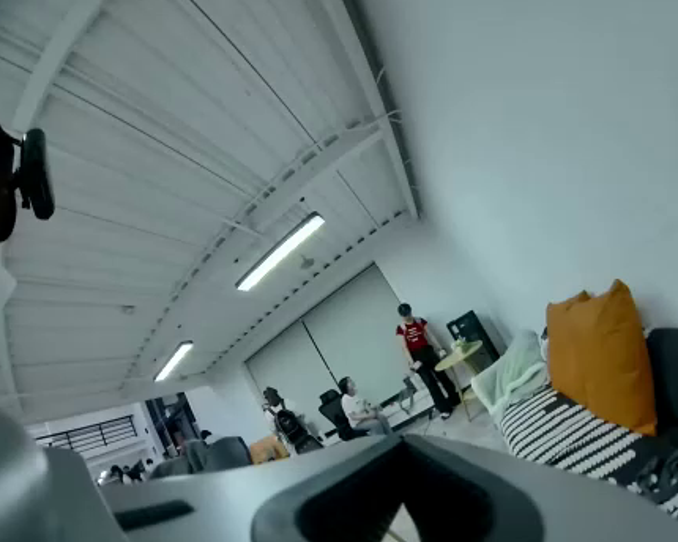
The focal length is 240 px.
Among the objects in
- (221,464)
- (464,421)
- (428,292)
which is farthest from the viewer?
(428,292)

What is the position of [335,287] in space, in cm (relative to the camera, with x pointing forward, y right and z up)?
(317.0, -5.4, -21.2)

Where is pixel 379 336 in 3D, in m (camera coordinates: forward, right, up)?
(2.906, 0.487, -0.818)

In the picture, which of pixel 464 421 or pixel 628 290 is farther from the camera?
pixel 464 421

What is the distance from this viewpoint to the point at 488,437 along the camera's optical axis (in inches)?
49.51

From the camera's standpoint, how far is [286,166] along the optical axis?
1.862m

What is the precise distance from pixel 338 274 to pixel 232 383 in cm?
243.6

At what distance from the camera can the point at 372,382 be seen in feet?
9.257

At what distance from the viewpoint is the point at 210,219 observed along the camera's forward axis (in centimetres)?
189.7

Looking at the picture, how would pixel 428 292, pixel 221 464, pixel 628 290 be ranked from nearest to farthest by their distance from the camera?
1. pixel 221 464
2. pixel 628 290
3. pixel 428 292

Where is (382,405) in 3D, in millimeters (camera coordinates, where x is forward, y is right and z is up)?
(2687, 484, -1696)

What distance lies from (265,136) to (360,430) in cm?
306.1

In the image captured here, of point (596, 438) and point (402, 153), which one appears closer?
point (596, 438)

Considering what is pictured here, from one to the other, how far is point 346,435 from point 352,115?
3331mm

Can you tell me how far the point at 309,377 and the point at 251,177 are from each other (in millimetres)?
2539

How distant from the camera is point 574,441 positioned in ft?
1.266

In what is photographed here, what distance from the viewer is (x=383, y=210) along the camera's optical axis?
2.757m

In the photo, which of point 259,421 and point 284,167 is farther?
point 259,421

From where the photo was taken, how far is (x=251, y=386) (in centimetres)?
343.2

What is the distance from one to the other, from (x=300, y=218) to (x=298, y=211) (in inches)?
3.56

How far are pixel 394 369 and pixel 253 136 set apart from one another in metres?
2.720

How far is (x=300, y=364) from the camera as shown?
3.250 metres

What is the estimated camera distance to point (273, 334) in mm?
3437
